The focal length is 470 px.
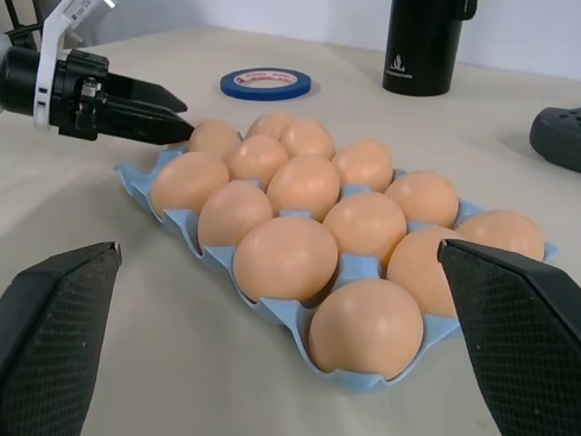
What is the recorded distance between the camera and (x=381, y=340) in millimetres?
181

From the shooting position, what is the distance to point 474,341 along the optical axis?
0.09 metres

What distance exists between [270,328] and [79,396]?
0.17 meters

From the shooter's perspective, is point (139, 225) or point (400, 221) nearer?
point (400, 221)

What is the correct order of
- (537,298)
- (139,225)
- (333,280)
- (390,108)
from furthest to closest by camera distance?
(390,108), (139,225), (333,280), (537,298)

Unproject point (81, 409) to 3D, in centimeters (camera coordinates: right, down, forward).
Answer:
(-3.6, 3.3, 7.7)

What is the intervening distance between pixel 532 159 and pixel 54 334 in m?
0.43

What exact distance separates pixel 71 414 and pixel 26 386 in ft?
0.05

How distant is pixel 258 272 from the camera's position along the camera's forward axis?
0.21 m

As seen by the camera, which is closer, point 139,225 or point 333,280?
point 333,280

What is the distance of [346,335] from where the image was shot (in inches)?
7.28

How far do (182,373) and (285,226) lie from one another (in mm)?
83

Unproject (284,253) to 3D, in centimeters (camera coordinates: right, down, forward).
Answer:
(-0.3, 1.6, 21.5)

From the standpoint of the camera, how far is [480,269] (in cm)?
8.9

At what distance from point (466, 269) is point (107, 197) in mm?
312

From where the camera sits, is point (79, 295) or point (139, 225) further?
point (139, 225)

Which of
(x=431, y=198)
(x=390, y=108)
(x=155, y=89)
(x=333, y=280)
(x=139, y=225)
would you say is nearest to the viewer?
(x=333, y=280)

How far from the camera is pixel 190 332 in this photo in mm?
233

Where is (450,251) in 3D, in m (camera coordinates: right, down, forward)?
(0.034, 0.007, 0.103)

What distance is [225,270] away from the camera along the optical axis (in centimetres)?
23.5

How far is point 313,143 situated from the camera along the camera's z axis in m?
0.33

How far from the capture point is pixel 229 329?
235 millimetres
